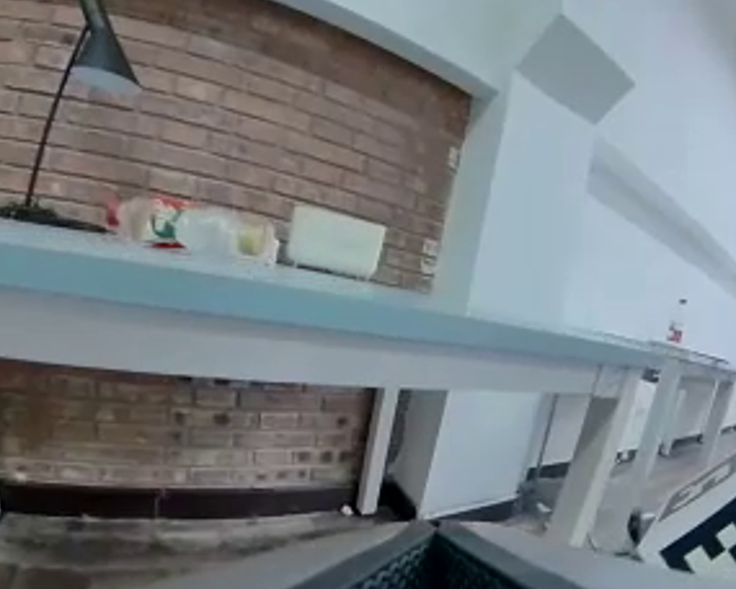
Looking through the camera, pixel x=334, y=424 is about 113.1cm away.
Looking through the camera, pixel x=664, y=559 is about 11.2cm away.
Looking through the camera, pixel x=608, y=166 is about 142.5cm away.
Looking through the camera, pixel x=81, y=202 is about 82.4cm away.
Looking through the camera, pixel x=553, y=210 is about 112.6cm away.
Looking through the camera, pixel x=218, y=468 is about 100.8cm away.
